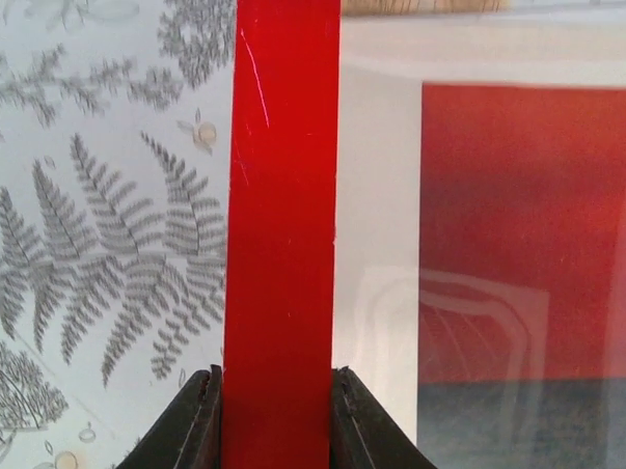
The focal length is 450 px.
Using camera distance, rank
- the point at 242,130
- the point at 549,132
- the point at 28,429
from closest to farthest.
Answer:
the point at 242,130
the point at 28,429
the point at 549,132

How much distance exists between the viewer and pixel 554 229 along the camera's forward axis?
0.626ft

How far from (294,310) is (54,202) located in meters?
0.14

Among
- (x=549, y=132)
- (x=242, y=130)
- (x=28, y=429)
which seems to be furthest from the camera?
(x=549, y=132)

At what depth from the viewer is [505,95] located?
0.19m

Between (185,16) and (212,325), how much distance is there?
131 mm

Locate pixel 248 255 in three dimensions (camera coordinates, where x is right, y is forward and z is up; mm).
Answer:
(-13, 86, -4)

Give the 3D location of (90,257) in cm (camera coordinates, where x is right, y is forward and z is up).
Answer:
(-9.1, 17.5, -1.0)

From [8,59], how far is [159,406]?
0.16 metres

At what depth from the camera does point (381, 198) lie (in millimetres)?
187

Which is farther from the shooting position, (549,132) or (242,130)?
(549,132)

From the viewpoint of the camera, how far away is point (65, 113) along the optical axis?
0.587 ft

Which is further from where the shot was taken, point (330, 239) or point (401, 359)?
point (401, 359)

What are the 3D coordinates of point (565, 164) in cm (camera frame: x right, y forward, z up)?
(10.1, 19.3, 2.8)

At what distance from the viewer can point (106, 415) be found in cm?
17.1

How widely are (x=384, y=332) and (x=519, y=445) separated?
0.221 ft

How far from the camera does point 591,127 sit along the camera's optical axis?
0.20 m

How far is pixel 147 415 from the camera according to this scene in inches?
6.81

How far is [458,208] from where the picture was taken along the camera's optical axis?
189 millimetres

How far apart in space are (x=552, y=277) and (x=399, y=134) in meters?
0.08

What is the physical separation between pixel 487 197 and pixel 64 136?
177 mm

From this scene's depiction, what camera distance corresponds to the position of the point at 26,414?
169mm
